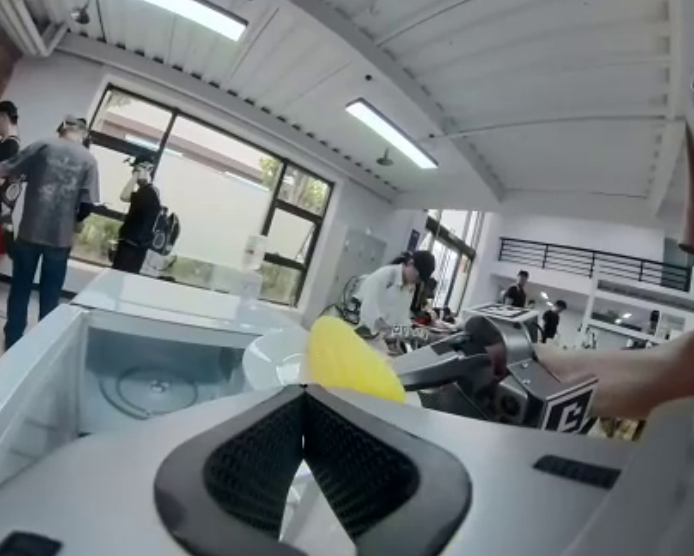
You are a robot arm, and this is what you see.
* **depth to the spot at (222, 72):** 2.07 m
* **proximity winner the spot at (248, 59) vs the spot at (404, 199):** the spot at (248, 59)
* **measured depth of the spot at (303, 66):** 1.87 m
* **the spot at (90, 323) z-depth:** 0.26 m
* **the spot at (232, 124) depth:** 2.71 m
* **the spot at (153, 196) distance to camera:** 1.74 m
